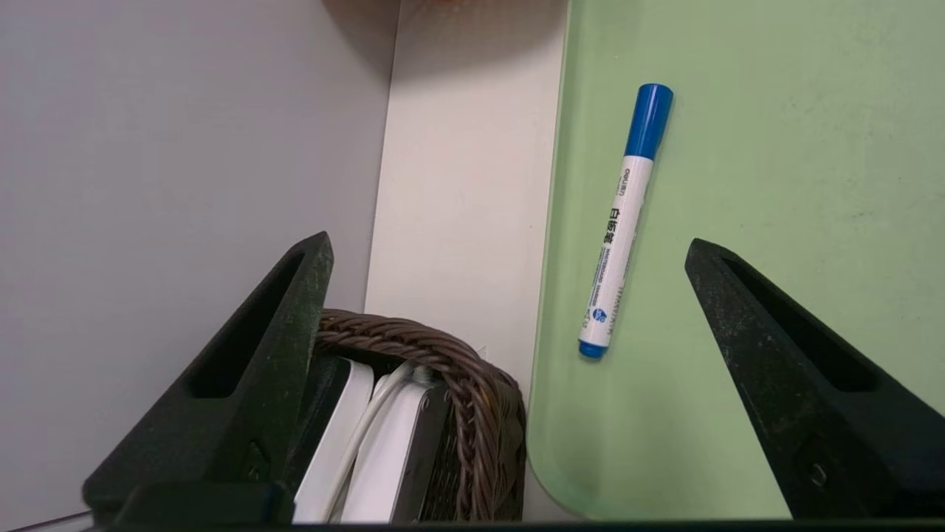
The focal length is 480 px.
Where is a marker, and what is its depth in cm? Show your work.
Position in the image: (625, 221)
Edge pixels: (592, 359), (658, 84)
Span in pixels = sqrt((658 - 592)**2 + (359 - 84)**2) = 283 px
Physical span ~ 14.4 cm
Distance = focal length * physical span / span in pixels = 480 * 14.4 / 283 = 24.4 cm
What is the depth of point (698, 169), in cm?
23.8
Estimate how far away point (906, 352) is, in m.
0.184
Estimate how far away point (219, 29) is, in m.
0.284
